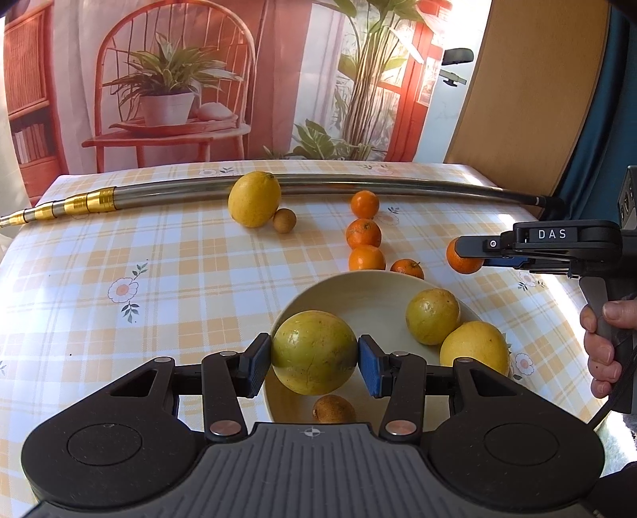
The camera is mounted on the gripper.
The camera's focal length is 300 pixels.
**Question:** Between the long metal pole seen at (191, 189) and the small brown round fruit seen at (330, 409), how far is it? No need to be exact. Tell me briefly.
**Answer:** Looks like 30 centimetres.

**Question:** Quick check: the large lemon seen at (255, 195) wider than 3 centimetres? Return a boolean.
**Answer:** True

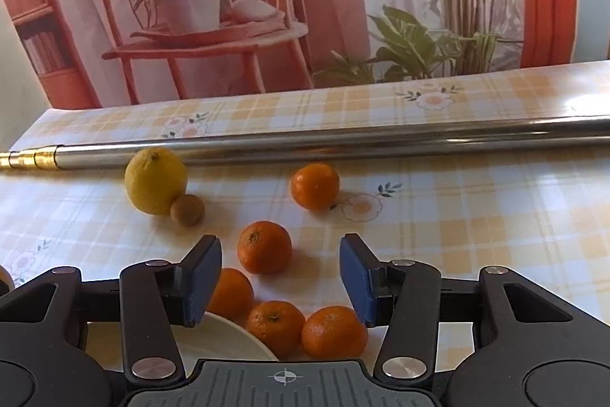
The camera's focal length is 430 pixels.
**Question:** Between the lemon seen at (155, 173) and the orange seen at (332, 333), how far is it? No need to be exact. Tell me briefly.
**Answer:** Looks like 19 centimetres.

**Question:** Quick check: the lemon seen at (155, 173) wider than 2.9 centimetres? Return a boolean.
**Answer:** True

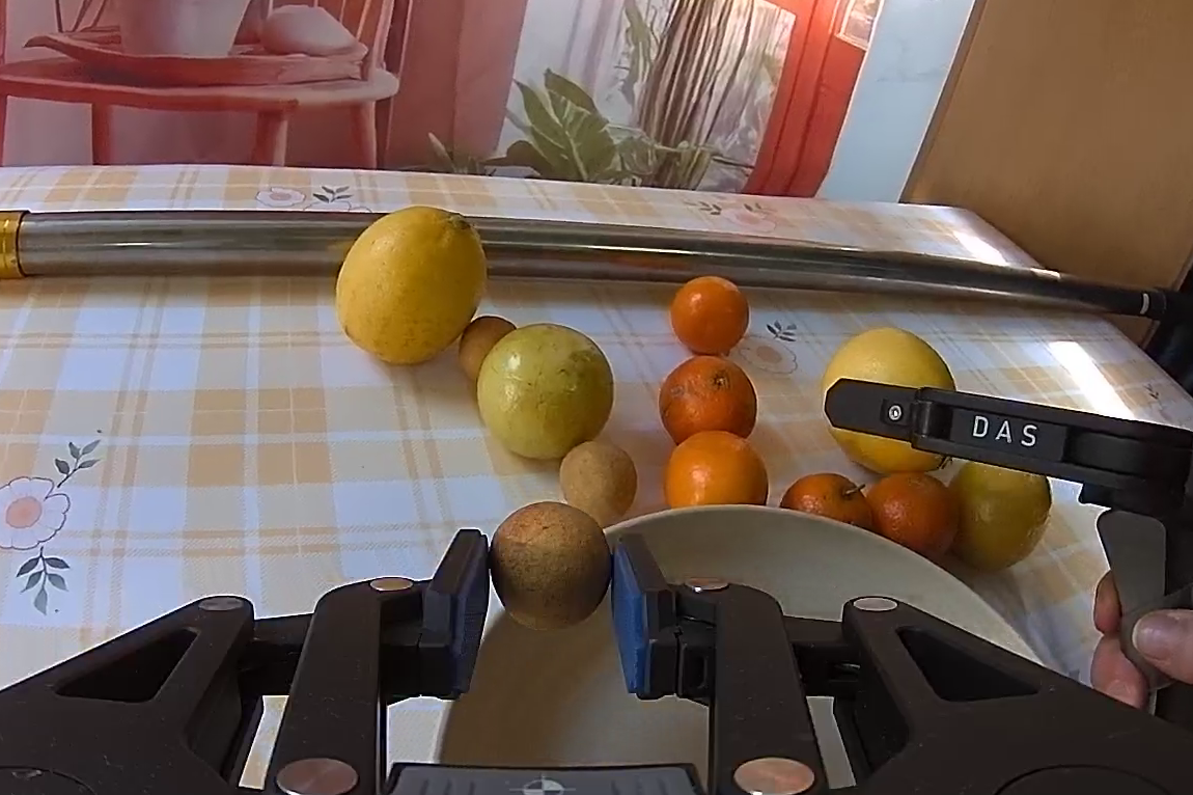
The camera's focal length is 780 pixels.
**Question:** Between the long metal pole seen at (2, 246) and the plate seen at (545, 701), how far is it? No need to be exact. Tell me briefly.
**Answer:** Looks like 29 centimetres.

